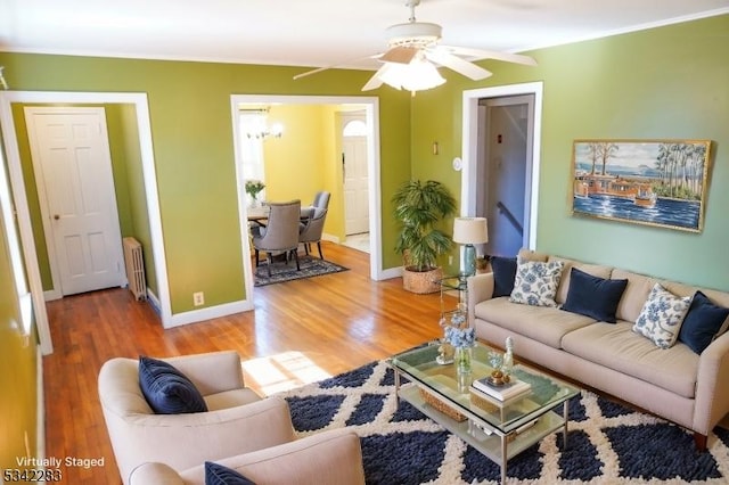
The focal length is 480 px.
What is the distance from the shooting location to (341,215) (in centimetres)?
846

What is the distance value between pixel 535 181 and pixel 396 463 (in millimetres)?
2948

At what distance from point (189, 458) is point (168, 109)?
352cm

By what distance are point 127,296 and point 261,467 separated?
4906 millimetres

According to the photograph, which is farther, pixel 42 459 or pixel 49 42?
pixel 49 42

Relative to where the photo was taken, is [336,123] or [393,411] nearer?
[393,411]

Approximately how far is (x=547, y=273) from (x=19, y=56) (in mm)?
4568

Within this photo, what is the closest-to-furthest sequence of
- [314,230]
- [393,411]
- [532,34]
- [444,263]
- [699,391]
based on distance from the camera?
[699,391]
[393,411]
[532,34]
[444,263]
[314,230]

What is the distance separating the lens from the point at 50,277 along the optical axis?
5750 millimetres

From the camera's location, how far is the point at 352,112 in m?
8.27

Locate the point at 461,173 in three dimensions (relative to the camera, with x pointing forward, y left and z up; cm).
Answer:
(535, -108, 77)

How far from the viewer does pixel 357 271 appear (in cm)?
669

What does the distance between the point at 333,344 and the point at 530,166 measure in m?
2.54

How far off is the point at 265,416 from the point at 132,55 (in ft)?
11.8

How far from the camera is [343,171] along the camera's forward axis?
8.43m

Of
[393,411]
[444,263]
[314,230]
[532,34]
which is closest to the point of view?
[393,411]

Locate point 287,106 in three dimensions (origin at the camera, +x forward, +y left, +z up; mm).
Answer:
(8023, 1283, 2272)

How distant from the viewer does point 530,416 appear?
97.9 inches

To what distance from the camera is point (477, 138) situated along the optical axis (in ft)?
17.3

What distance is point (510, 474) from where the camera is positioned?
255 centimetres

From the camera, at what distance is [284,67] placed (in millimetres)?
5012

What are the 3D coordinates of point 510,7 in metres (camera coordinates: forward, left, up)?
(2.87, -0.87, 1.40)

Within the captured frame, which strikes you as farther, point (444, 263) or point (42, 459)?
point (444, 263)
